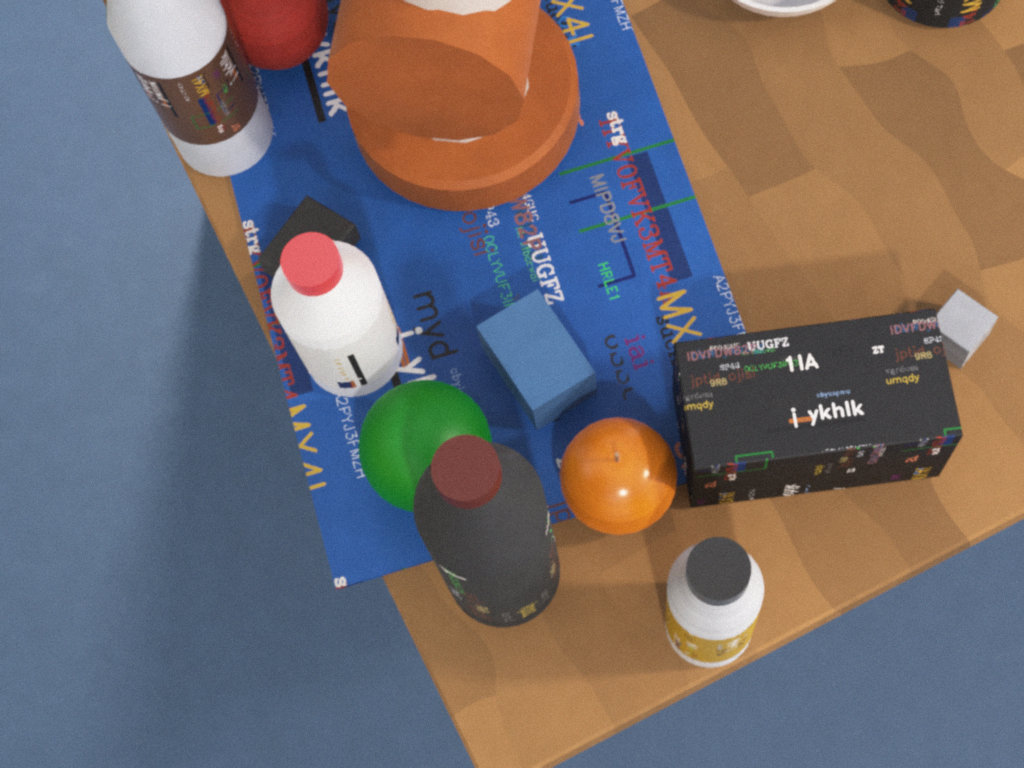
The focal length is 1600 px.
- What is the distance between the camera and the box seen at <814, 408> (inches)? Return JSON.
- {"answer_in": 32.1}
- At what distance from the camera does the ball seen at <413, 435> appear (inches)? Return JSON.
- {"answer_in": 32.7}
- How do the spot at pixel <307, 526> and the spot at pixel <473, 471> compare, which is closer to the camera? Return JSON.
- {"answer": "spot at pixel <473, 471>"}
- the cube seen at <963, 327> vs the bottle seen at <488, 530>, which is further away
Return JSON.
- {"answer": "cube"}
